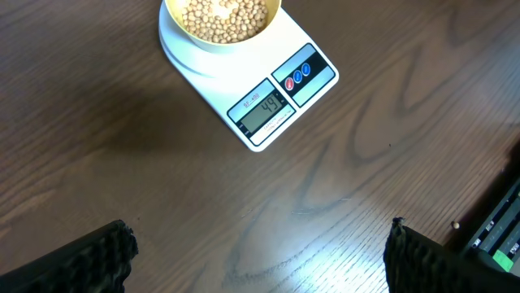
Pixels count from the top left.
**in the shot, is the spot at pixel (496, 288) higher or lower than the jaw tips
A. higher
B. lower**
B. lower

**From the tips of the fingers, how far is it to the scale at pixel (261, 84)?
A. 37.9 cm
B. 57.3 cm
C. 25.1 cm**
C. 25.1 cm

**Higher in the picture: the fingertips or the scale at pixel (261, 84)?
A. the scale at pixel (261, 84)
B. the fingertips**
A. the scale at pixel (261, 84)

